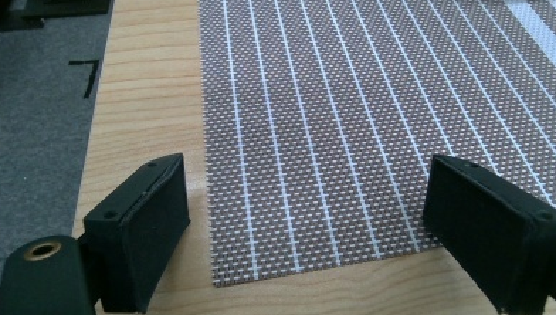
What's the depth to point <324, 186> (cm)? 10.8 centimeters.
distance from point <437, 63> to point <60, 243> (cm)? 14.8 centimeters.
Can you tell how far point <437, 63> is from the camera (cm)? 13.5 centimeters.
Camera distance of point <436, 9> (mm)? 151 millimeters.
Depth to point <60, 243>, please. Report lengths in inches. 2.5 inches.
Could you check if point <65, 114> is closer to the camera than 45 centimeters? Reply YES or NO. NO.
